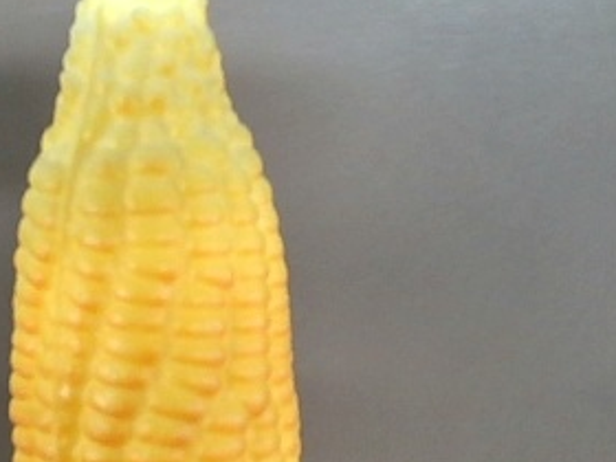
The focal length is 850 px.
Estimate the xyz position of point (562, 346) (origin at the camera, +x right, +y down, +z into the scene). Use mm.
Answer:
(68, 31, 235)

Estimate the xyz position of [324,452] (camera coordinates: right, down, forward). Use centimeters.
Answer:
(0.4, 6.2, 23.7)

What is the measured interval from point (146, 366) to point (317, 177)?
110 mm

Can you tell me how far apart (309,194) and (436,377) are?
0.202ft

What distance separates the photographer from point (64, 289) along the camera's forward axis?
0.390 feet

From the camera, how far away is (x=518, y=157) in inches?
8.76

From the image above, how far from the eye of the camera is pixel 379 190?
222mm

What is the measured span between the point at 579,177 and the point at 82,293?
0.488 feet

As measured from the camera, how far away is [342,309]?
0.23 meters

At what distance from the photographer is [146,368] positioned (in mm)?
118

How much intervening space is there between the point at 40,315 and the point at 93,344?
0.01 metres

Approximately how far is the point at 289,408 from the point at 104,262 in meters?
0.04

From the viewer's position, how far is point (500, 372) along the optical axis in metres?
0.23

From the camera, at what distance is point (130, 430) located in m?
0.12

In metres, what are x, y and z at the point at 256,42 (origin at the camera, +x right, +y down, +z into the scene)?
(-0.013, -0.046, 0.211)

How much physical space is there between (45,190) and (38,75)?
99 mm

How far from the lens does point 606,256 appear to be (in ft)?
0.76

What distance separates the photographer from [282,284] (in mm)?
131
